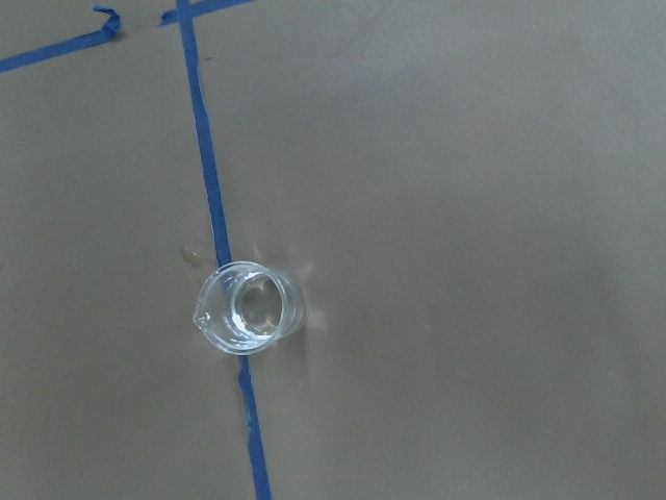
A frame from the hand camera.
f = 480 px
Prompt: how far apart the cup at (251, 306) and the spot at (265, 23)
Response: 0.194 metres

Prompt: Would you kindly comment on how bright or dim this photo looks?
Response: The photo looks rather dim, with muted, greyish lighting.

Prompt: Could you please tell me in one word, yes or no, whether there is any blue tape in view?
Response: Yes

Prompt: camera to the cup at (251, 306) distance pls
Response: 0.314 metres

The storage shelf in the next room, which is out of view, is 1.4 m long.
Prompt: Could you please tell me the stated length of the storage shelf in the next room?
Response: The storage shelf in the next room is stated to be 1.4 m long.

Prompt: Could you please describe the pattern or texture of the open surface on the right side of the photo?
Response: Plain, with no bold pattern

